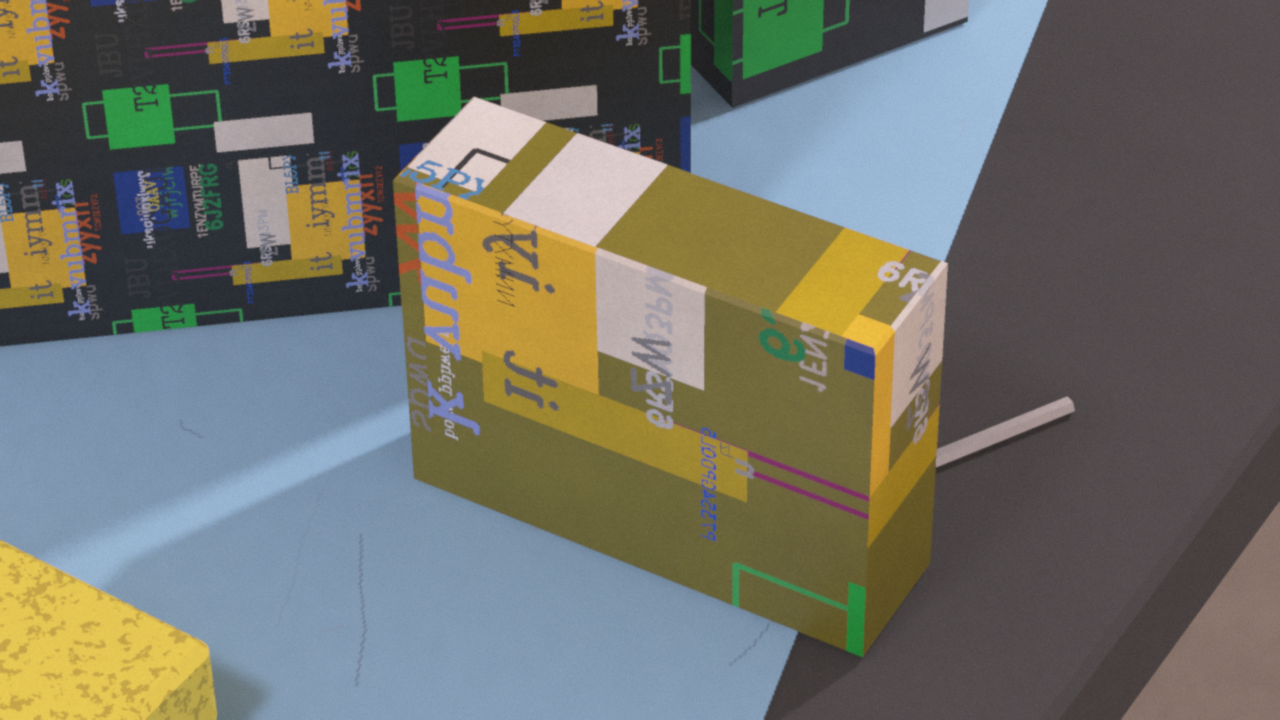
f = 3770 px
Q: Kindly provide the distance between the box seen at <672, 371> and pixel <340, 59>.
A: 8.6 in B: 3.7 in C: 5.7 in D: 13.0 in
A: B
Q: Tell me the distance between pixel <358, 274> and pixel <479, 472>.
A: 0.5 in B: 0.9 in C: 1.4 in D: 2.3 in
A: D
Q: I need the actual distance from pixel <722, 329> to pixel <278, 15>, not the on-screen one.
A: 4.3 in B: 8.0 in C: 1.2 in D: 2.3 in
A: A
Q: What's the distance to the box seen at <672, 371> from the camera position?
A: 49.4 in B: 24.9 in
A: B
